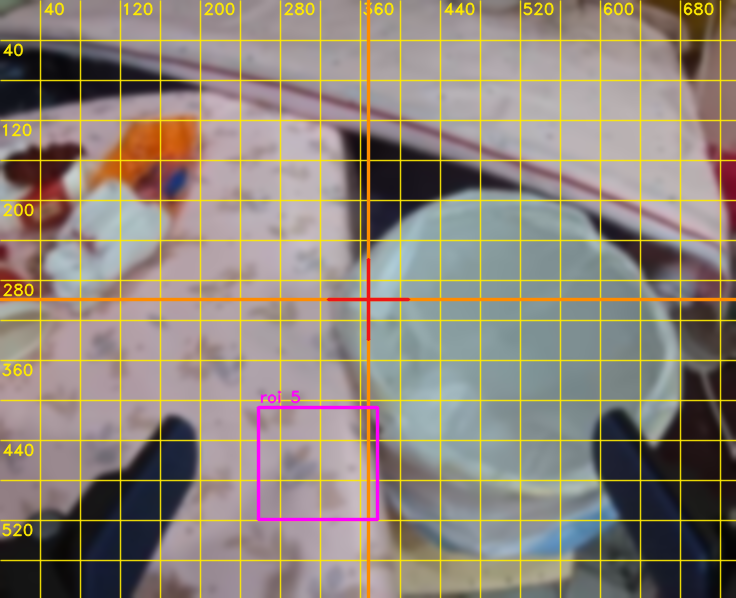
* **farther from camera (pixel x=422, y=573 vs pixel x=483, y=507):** pixel x=422, y=573
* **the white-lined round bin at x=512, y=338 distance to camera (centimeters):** 48.8
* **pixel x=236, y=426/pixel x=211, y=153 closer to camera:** pixel x=236, y=426
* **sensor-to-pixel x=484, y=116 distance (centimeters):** 45.6
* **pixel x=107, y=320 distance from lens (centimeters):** 31.6
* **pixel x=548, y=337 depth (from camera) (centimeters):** 45.9
